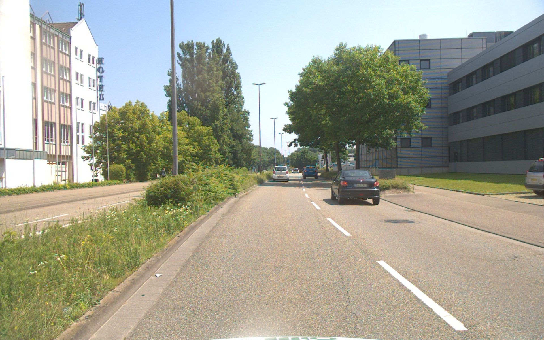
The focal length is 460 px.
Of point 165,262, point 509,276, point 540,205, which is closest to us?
point 509,276

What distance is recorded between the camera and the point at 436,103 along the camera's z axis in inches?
2141

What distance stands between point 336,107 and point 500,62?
15.3m

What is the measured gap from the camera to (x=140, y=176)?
53756 mm

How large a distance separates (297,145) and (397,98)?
143 ft

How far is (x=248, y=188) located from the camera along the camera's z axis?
2961cm

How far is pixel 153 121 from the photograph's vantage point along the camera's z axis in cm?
5148

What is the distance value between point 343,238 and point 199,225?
369 cm

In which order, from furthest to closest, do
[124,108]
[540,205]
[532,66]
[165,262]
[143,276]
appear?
[124,108], [532,66], [540,205], [165,262], [143,276]

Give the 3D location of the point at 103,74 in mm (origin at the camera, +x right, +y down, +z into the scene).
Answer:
(-23203, -11931, 61479)

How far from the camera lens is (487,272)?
6745mm

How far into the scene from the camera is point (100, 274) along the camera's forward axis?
5.49m

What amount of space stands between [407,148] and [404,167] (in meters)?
2.16

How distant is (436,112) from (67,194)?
41613 millimetres

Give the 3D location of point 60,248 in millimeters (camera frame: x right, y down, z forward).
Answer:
(-3014, 1082, 6381)

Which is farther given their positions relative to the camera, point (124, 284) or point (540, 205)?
point (540, 205)

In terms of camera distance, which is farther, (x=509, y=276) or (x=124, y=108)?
(x=124, y=108)

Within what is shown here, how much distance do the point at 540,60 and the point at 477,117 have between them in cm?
1269

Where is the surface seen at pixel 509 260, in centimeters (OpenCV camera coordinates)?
(385, 148, 758)

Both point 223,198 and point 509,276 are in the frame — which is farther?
point 223,198

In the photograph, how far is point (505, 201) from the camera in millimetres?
17506

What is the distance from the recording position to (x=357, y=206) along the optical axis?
17.9m

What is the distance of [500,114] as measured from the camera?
39889 mm
